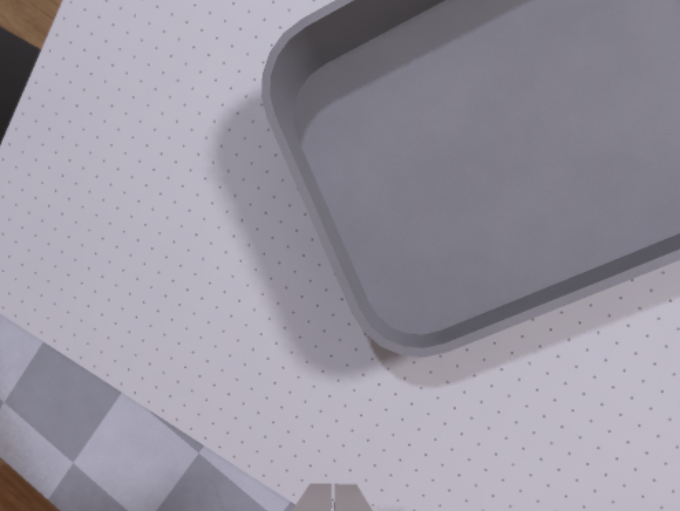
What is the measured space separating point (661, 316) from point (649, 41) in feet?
0.375

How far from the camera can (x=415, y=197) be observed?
0.665 feet

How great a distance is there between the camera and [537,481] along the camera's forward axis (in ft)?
0.634

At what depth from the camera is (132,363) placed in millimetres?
229

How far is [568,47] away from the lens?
193mm

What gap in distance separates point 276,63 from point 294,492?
19.5cm

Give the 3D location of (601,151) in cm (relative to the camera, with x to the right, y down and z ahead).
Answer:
(11.1, -4.3, 18.9)

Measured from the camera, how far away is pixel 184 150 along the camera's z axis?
0.741 feet

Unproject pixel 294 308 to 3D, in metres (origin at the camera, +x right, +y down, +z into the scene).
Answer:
(-0.022, 0.026, 0.215)

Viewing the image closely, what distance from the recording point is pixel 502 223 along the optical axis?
0.642 ft

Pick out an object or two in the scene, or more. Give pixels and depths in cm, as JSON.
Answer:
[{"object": "tray", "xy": [561, 110], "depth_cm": 19.3}]

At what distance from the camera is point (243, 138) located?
0.724ft

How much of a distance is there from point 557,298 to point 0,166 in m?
0.280

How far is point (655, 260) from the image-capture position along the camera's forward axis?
15.5 centimetres
